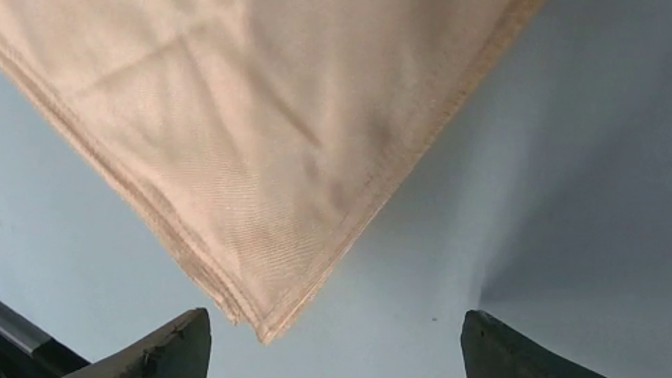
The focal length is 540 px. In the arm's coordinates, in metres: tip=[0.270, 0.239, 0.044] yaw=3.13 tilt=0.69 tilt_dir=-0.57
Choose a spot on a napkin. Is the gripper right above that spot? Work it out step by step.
Napkin: at (239, 107)
Going straight down, the gripper lands at: (386, 275)
Offset right in the picture ≈ -0.053 m
Offset up in the picture ≈ 0.046 m
Picture right, in the arm's axes = (cos(yaw), sin(yaw)) = (cos(3.13), sin(3.13)) = (-1.000, 0.012)
Picture up, in the arm's axes = (-sin(yaw), cos(yaw)) = (-0.012, -1.000)
Move = offset right * picture right + offset up * picture up = -0.053 * (-1.000, 0.012) + 0.046 * (-0.012, -1.000) = (0.052, -0.047) m
Goal = tip + move = (0.270, 0.239) + (0.052, -0.047) = (0.322, 0.192) m
Distance to move = sqrt(0.052^2 + (-0.047)^2) = 0.070 m
Lined up (within 0.02 m)? 0.070 >= 0.02, so no
